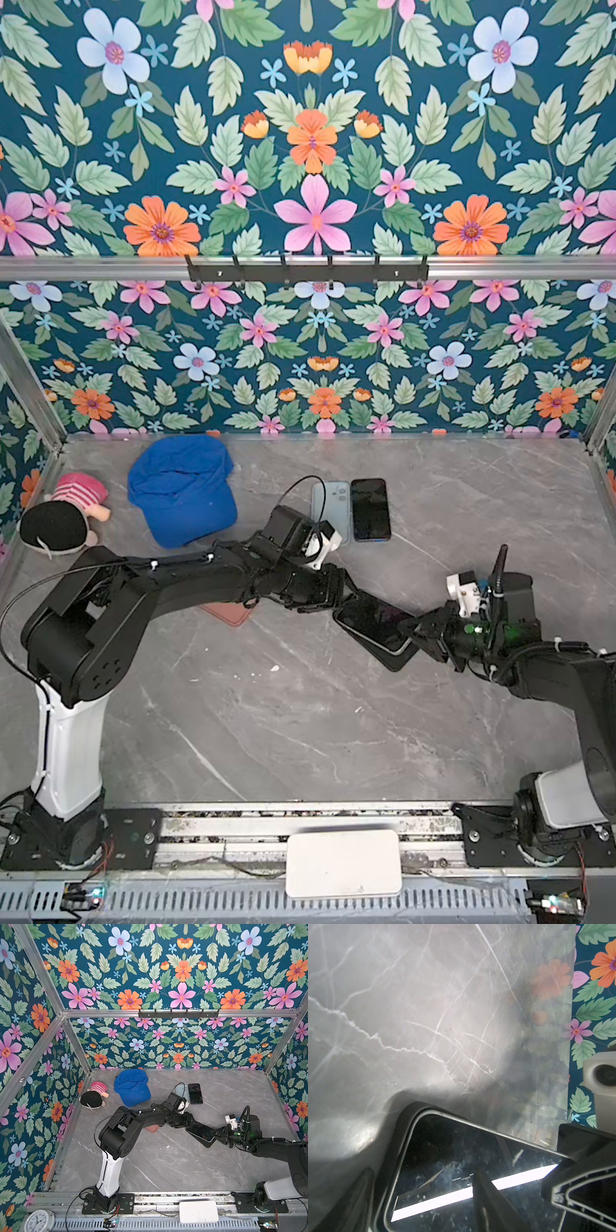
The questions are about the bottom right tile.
Question: please estimate depth for the point at (537, 962)
[A] 14.6 centimetres
[B] 26.0 centimetres
Answer: B

Question: please estimate depth for the point at (510, 1102)
[A] 163.3 centimetres
[B] 85.9 centimetres
[C] 23.8 centimetres
[D] 45.2 centimetres
Answer: C

Question: please estimate depth for the screen at (454, 1150)
[A] 22.9 centimetres
[B] 45.3 centimetres
[C] 11.6 centimetres
Answer: C

